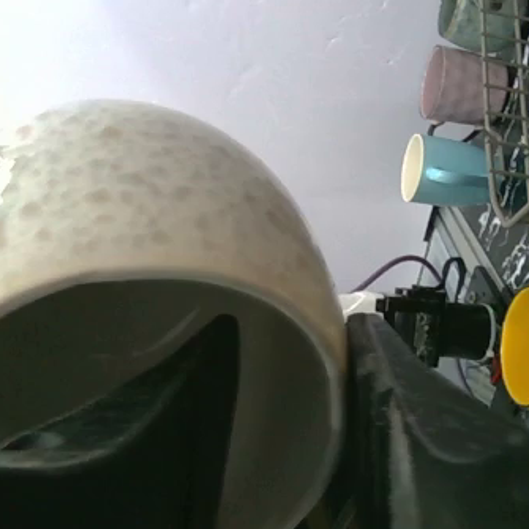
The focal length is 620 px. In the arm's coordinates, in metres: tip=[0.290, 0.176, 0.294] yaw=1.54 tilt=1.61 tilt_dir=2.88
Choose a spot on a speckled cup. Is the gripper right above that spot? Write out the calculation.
Speckled cup: at (70, 250)
Spot straight below the gripper: right of the image
Offset right in the image: about 0.039 m, after correcting for the viewing angle (in raw pixels, the point is left of the landing spot)
Offset up in the image: about -0.033 m
Image right, in the arm's axes = (cos(yaw), sin(yaw)) = (cos(1.54), sin(1.54)) = (0.031, 1.000)
Image up, in the arm's axes = (-sin(yaw), cos(yaw)) = (-1.000, 0.031)
Move = offset right * image right + offset up * image up = 0.039 * (0.031, 1.000) + (-0.033) * (-1.000, 0.031) = (0.034, 0.038) m
New position = tip + move = (0.290, 0.176) + (0.034, 0.038) = (0.324, 0.214) m
Distance to move = sqrt(0.034^2 + 0.038^2) = 0.051 m
Lined up (within 0.02 m)? 0.051 >= 0.02, so no
